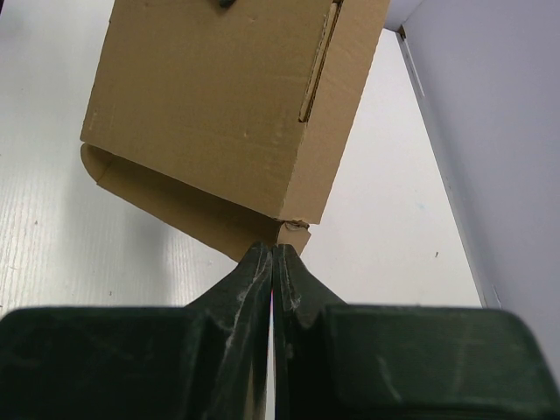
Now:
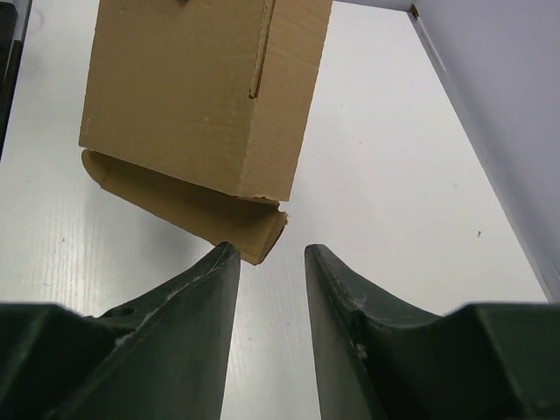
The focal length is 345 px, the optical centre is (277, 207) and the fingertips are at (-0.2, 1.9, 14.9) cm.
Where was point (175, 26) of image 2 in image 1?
[211, 34]
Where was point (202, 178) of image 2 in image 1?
[236, 196]
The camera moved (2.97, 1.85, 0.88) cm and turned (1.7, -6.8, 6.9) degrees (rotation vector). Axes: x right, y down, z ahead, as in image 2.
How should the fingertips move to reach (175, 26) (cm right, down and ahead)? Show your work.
Same point in image 1: (211, 34)
Lens distortion: small
With the camera's turn undone = (211, 34) rotated by (-1.7, 6.8, -6.9) degrees = (234, 56)
Parallax in x = 234 - 175 = 59 px
Pixels from centre = 234 - 277 = -43 px
Depth = (focal length × move right - pixels from centre × move ahead) / parallax = (345 × 2.97 - (-43) × 0.88) / 59 = (1024.65 - (-37.84)) / 59 = 1062.49 / 59 = 18.0 cm
Right of the camera = (x - centre x) × depth / focal length = (175 - 277) × 18.0 / 345 = -5.3 cm
Down from the camera = (y - centre y) × depth / focal length = (26 - 207) × 18.0 / 345 = -9.4 cm
Offset = (right, down, depth) - fingertips = (-5.3, -9.4, 18.0) - (-0.2, 1.9, 14.9) = (-5.1, -11.3, 3.1) cm
Between the fingers? no
